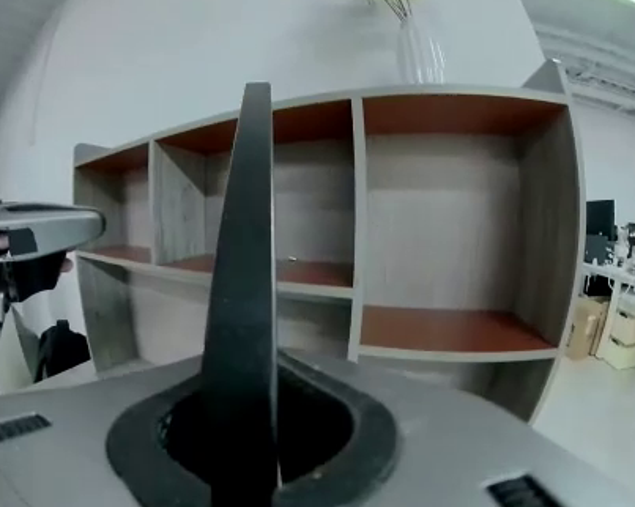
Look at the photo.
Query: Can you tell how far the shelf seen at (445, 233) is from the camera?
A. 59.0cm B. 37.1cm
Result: B
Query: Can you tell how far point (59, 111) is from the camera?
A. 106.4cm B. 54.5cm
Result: B
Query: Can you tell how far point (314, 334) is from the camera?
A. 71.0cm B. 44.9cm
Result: B
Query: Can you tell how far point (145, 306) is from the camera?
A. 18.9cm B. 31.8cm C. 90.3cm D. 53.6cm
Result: D
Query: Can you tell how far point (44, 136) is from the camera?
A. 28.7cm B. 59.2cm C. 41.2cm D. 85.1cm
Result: B
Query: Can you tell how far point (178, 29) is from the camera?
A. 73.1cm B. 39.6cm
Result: B
